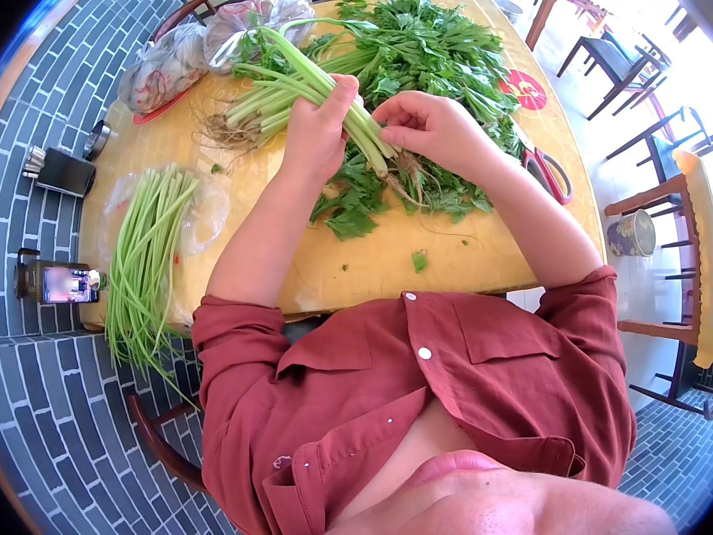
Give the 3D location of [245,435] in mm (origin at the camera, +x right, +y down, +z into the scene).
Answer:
(-86, 129, 170)

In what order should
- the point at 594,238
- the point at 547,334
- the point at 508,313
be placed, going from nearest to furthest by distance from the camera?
the point at 547,334
the point at 508,313
the point at 594,238

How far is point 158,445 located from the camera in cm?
42.9

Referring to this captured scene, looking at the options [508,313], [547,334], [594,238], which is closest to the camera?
[547,334]

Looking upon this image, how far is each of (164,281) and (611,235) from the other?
1625 mm

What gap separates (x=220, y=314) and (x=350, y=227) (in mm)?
189

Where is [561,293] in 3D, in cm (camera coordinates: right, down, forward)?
(23.9, 2.9, 25.3)

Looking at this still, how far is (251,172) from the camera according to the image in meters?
0.388

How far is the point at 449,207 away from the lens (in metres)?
0.331

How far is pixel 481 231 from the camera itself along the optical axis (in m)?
0.343

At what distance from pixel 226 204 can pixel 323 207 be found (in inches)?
6.14

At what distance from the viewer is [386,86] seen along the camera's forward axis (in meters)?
0.287

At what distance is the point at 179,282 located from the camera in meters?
0.386

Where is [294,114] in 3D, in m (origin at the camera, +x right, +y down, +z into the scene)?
(-0.062, -0.153, 0.239)

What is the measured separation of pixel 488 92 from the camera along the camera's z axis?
30.2cm

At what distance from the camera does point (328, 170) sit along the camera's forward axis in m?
0.273

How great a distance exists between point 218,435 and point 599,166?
1.653m

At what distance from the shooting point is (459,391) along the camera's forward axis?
193 mm

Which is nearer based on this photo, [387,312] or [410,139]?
[410,139]

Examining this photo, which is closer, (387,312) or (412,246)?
(387,312)

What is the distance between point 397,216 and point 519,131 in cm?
24.5

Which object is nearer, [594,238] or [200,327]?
[200,327]

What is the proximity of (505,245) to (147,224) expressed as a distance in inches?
22.23
